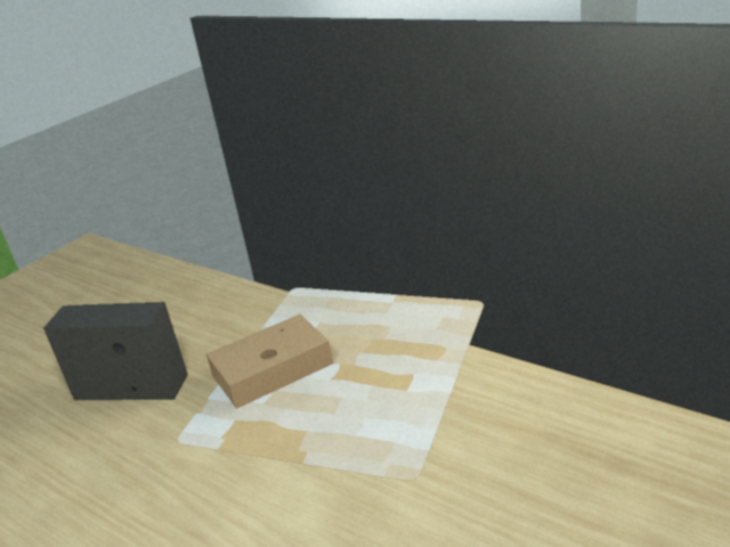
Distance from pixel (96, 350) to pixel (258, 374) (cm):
19.4
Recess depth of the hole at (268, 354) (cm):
1.2
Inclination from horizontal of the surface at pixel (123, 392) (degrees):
90
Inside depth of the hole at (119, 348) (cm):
0.7
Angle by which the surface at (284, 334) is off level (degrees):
1
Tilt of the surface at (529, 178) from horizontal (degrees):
90
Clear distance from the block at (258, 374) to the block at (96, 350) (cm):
3.4
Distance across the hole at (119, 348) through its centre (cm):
1.7
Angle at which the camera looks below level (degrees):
30
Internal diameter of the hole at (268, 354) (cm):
2.1
